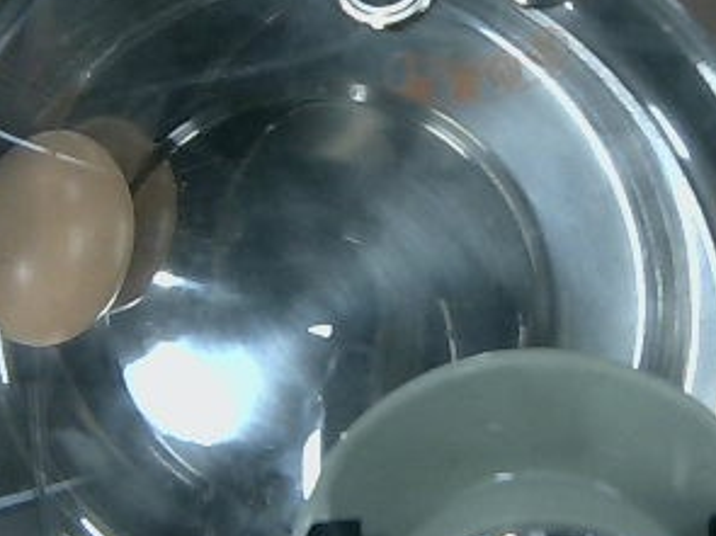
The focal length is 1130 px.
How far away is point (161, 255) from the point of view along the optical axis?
0.27 m

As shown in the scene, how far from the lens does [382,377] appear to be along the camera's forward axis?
282mm

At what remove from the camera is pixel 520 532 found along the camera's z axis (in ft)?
0.44

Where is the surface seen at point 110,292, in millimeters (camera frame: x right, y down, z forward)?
(-54, 5, 257)

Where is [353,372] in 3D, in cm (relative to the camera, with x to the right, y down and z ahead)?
(-0.1, 2.5, 28.1)

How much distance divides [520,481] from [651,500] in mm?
18

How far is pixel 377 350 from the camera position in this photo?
282mm

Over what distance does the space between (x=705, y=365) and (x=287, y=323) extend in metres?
0.10

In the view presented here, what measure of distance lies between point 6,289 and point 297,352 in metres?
0.07

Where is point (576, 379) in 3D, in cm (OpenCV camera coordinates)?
(3.1, 1.6, 15.9)

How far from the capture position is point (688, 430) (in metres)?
0.15

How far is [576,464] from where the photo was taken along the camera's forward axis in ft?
0.50

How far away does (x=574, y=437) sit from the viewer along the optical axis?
0.15 m

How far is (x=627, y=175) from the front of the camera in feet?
0.82

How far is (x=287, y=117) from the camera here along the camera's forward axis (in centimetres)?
26.3

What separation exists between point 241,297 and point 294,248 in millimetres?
17
